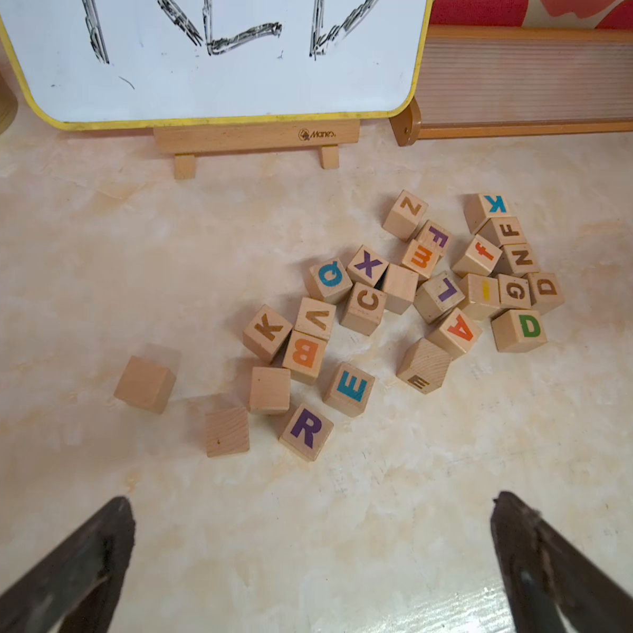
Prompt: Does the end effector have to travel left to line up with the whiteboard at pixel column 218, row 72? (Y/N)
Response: Y

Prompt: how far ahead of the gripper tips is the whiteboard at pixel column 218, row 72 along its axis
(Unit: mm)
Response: 298 millimetres

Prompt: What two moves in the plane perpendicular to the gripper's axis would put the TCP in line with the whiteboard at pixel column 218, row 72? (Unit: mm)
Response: 77 millimetres to the left, 123 millimetres up

